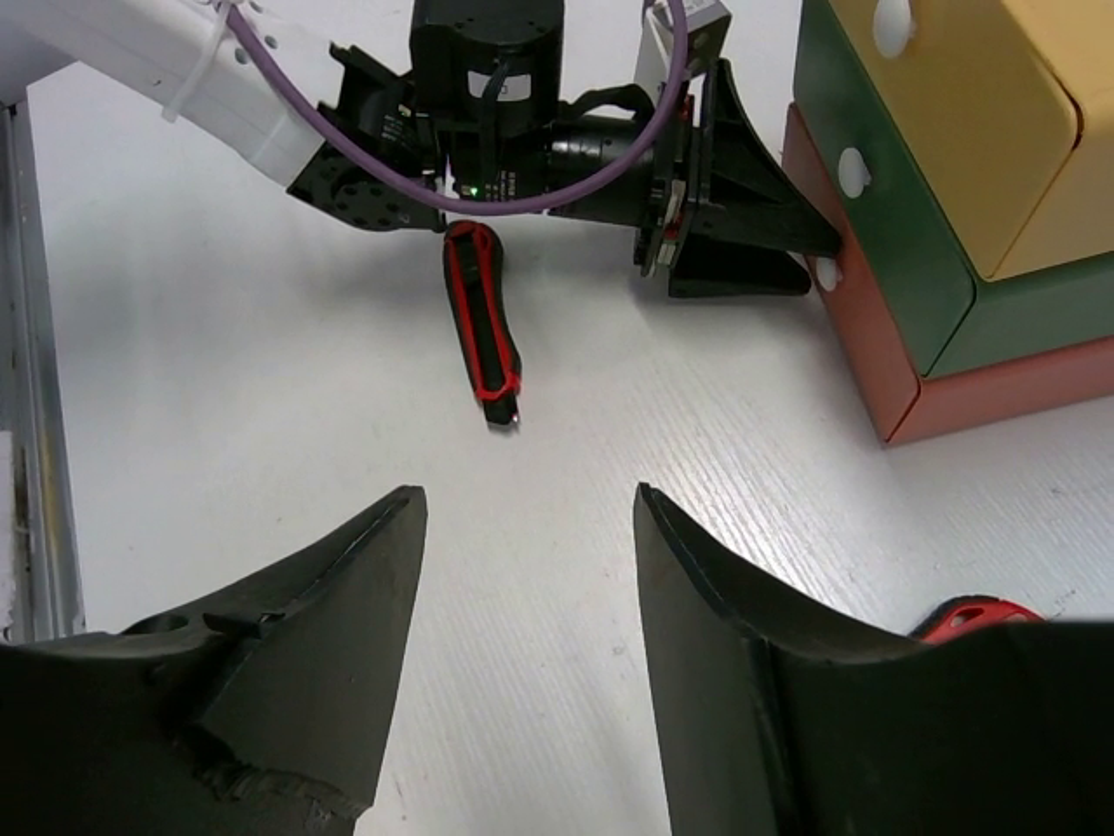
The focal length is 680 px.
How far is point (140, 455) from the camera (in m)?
0.456
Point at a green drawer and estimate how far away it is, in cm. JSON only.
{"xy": [961, 323], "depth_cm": 25.0}
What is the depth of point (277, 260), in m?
0.505
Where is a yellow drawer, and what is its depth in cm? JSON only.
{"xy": [999, 87], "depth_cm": 19.5}
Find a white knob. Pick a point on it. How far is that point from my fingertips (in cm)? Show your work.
Where the fingertips would meet: at (528, 504), depth: about 14.9 cm
White knob: at (853, 166), depth: about 29.8 cm
Forward = object depth - fingertip depth = 29.8 - 14.9 = 14.9 cm
Right of the fingertips: about 13.7 cm
Down from the fingertips: about -13.2 cm
Straight-line distance = sqrt(forward^2 + right^2 + down^2) = sqrt(14.9^2 + 13.7^2 + (-13.2)^2) = 24.2 cm
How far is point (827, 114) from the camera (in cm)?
32.4
